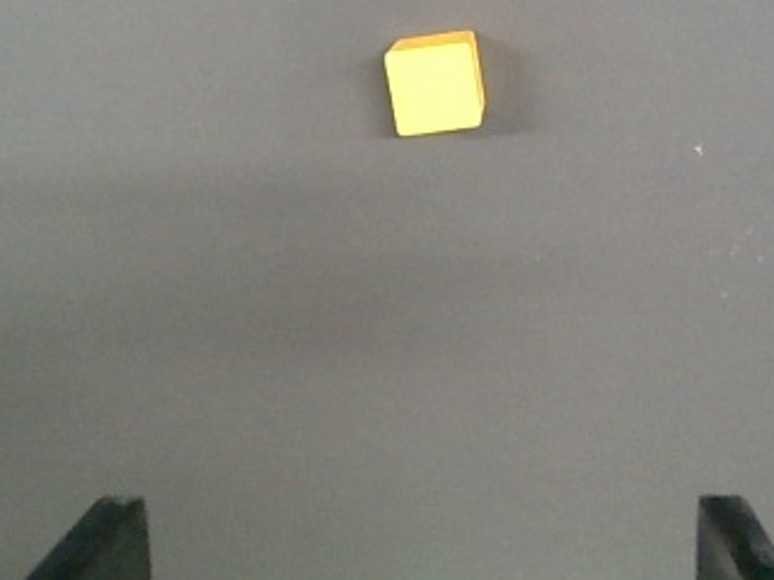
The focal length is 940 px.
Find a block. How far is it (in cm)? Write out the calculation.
Location: (436, 68)
Edges: (391, 90), (480, 77)
Apparent size = sqrt((480 - 391)^2 + (90 - 77)^2) = 90 px
Actual size ≈ 5.1 cm
Depth = focal length * actual size / apparent size = 940 * 5.1 / 90 = 53.3 cm
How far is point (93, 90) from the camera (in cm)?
60.6
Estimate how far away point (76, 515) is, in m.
0.702
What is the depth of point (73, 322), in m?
0.656
